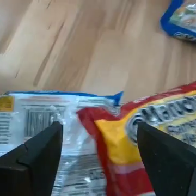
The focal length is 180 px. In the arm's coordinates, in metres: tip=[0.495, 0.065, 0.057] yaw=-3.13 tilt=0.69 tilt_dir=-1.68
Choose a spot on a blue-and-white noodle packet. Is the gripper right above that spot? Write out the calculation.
Blue-and-white noodle packet: at (38, 122)
Spot straight below the gripper: (100, 132)
Offset right in the picture ≈ -0.045 m
Offset up in the picture ≈ 0.011 m
Picture right, in the arm's axes = (cos(yaw), sin(yaw)) = (cos(-3.13), sin(-3.13)) = (-1.000, -0.012)
Picture up, in the arm's axes = (-sin(yaw), cos(yaw)) = (0.012, -1.000)
Move = offset right × picture right + offset up × picture up = -0.045 × (-1.000, -0.012) + 0.011 × (0.012, -1.000) = (0.045, -0.010) m
New position = tip + move = (0.495, 0.065) + (0.045, -0.010) = (0.540, 0.055) m
Length of the move = √(0.045² + (-0.010)²) = 0.046 m
Lined up (within 0.02 m)? 0.046 ≥ 0.02, so no
